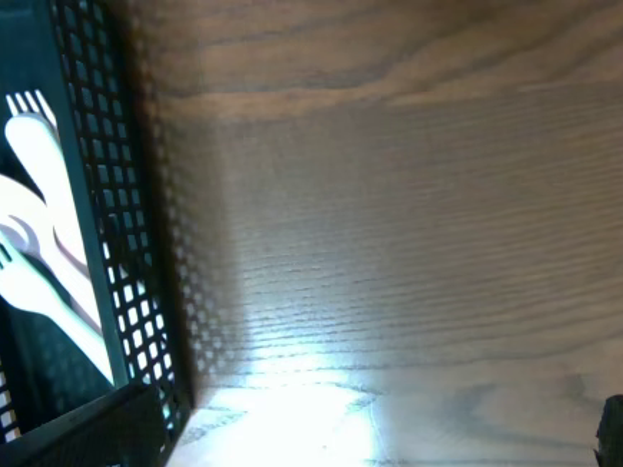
left or right from the fingertips to the black basket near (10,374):
left
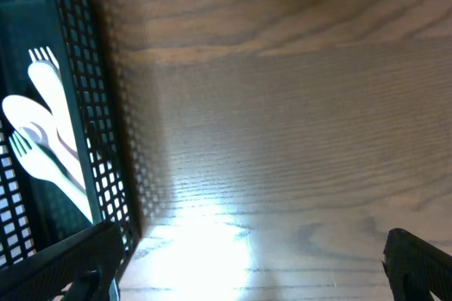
left or right from the fingertips to the black basket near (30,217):
left
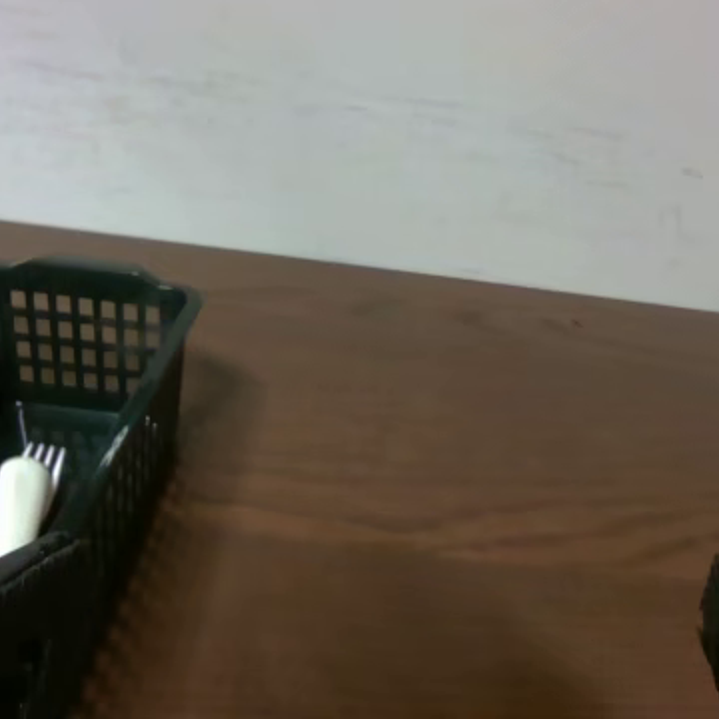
left or right from the fingertips to the black basket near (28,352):
left
